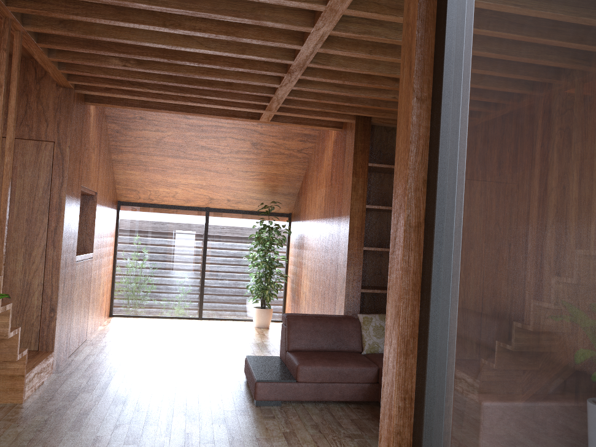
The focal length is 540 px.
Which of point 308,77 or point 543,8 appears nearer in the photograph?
point 543,8

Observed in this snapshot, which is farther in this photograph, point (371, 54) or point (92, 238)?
point (92, 238)

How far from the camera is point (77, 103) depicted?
4582 mm

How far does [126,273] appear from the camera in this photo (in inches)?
291

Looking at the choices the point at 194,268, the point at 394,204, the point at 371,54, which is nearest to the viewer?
the point at 394,204

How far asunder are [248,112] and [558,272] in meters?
4.45

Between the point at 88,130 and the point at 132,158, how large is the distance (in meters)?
1.53

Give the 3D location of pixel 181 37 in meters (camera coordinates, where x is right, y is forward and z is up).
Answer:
(-0.70, 3.26, 1.11)

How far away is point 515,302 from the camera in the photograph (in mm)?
1056

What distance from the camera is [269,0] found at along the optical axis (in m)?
2.54

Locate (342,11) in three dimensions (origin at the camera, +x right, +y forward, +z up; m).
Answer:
(0.21, 2.60, 1.02)

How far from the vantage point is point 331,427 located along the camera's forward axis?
11.5 feet

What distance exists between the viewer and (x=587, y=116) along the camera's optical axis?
0.89 meters

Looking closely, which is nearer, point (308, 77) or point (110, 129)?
point (308, 77)

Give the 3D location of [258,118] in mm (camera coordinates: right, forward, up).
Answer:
(-378, 5157, 997)

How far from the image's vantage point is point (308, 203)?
6.67m

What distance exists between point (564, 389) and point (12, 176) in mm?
4406

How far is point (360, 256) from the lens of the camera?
16.0 ft

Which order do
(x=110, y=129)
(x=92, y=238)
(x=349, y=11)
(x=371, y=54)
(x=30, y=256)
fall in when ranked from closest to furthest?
(x=349, y=11), (x=371, y=54), (x=30, y=256), (x=92, y=238), (x=110, y=129)

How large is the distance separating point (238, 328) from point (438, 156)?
5925 mm

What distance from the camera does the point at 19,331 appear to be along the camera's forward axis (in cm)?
342

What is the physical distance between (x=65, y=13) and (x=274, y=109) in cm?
208

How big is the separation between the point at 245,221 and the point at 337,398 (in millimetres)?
4106
